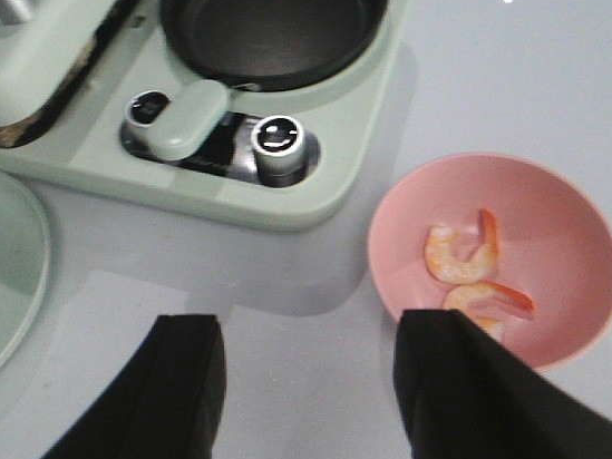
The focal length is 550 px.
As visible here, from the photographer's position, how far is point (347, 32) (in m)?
0.392

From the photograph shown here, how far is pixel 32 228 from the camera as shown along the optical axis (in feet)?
1.261

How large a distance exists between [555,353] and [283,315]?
0.156 meters

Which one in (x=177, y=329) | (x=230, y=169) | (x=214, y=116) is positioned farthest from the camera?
(x=230, y=169)

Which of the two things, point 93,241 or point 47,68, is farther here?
point 93,241

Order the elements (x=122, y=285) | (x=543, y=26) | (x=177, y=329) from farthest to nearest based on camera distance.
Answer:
(x=543, y=26)
(x=122, y=285)
(x=177, y=329)

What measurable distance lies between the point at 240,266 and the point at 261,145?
0.091 m

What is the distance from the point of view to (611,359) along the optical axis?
329 millimetres

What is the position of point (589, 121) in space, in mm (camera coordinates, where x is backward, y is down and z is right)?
(-411, -80, 210)

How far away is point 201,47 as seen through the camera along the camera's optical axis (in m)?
0.389

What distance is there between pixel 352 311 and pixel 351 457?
0.084 m

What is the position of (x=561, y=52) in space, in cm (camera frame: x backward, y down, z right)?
(-44.8, -14.4, 20.8)

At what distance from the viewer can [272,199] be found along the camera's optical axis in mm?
326

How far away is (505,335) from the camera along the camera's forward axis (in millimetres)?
325

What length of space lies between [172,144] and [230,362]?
0.138 meters

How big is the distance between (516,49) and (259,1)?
214 mm

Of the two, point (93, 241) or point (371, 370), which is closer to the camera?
point (371, 370)

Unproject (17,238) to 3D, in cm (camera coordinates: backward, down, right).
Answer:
(-38.4, 0.6, -20.2)

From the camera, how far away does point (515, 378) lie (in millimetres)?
85

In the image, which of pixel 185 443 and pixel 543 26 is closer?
pixel 185 443

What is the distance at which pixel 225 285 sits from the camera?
36.5 centimetres

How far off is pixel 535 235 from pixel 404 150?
0.113 meters

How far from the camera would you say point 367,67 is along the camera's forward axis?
14.61 inches
